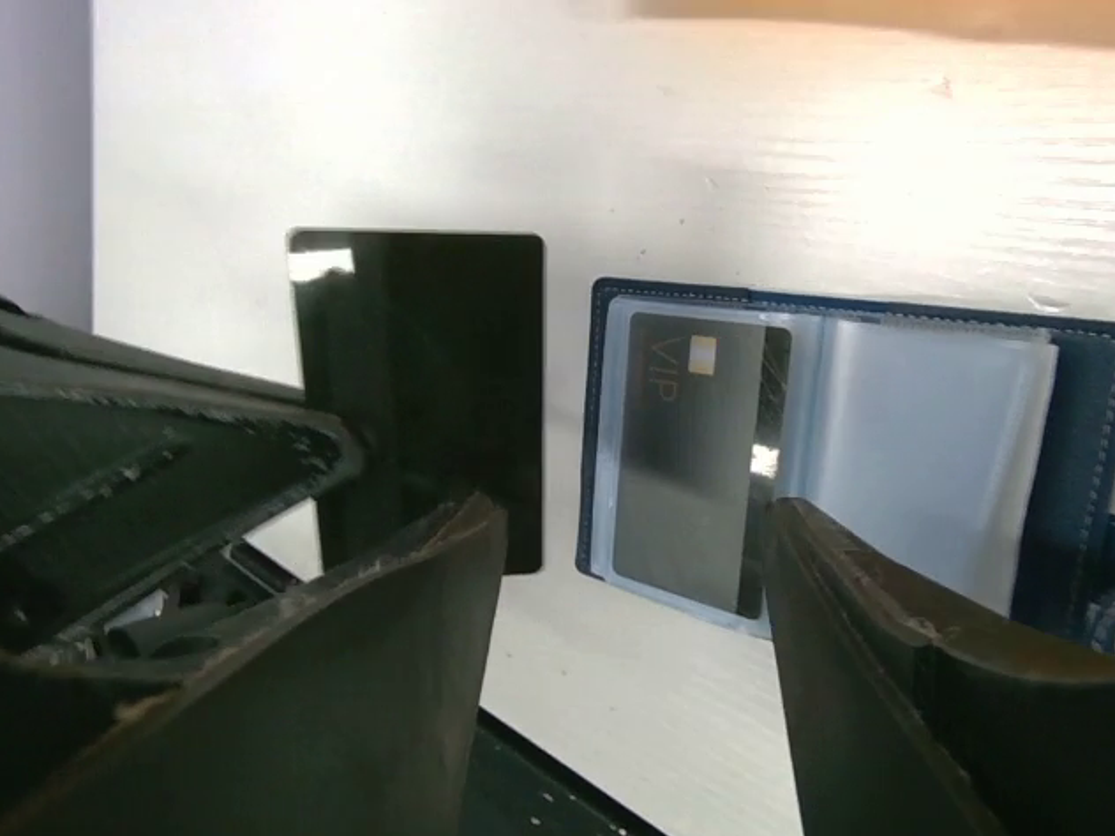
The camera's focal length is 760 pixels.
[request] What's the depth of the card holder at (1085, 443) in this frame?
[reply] ~7 in
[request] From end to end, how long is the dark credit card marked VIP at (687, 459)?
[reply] ~3 in
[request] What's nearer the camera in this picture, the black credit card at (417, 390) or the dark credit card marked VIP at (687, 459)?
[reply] The black credit card
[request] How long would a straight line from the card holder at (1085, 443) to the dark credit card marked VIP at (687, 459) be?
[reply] ~4 in
